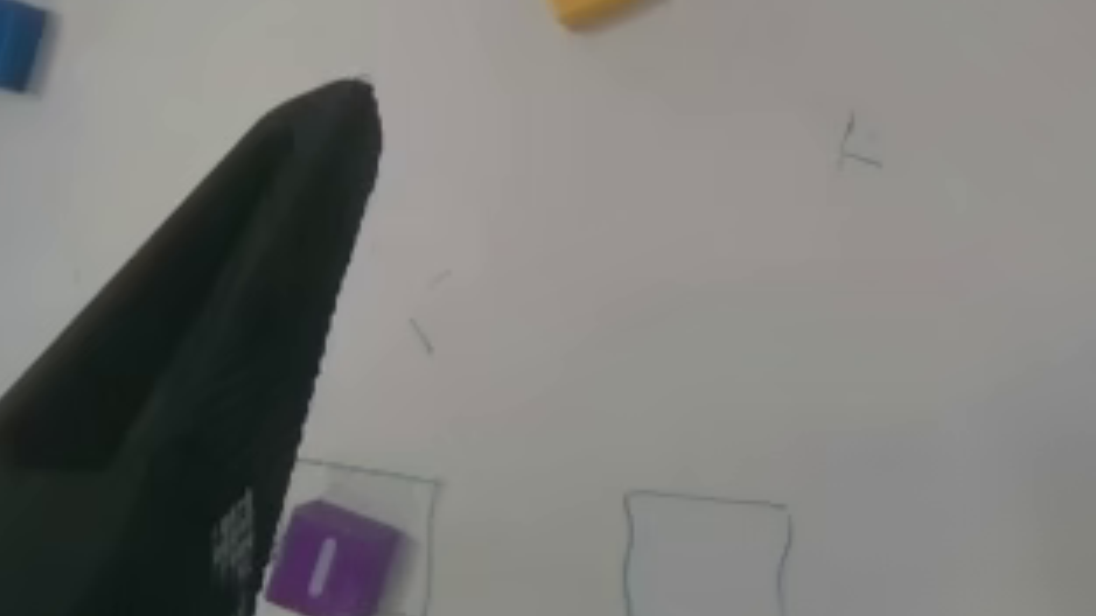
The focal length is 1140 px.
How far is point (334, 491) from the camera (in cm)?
35.4
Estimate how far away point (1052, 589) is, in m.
0.329
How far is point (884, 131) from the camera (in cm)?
34.9
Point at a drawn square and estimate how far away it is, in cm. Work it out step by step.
Pixel: (709, 544)
Edge pixels: (626, 577), (783, 581)
Span in the image = √((783 − 626)² + (581 − 577)²) = 157 px
Actual span ≈ 4.7 cm
Distance from the camera = focal length × actual span / span in the image = 1140 × 4.7 / 157 = 34.1 cm
